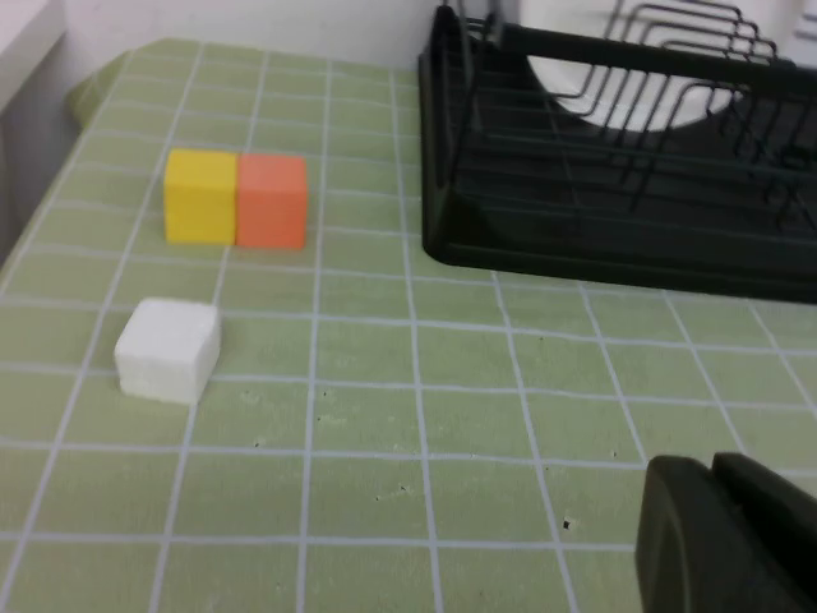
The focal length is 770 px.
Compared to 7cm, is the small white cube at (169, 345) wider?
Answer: no
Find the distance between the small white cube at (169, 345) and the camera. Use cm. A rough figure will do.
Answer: 32
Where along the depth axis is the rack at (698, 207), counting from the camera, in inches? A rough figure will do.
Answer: 18
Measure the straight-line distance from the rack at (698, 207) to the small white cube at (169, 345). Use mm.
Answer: 320
